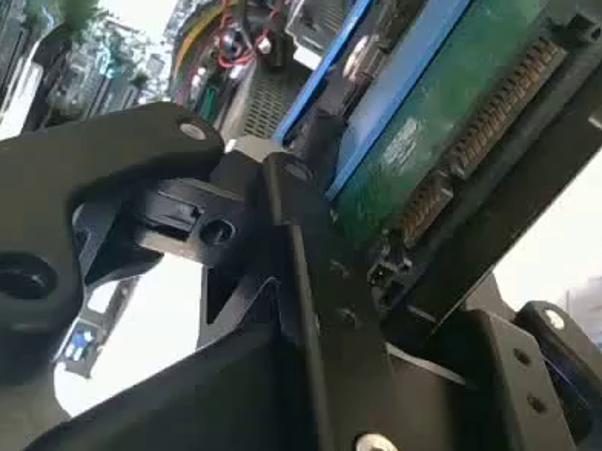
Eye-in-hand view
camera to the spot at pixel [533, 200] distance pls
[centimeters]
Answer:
About 9.6 centimeters.
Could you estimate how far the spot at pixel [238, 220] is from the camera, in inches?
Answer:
About 4.3 inches.
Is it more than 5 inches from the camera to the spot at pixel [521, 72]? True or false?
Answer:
False.
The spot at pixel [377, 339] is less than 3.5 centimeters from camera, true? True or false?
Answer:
False.
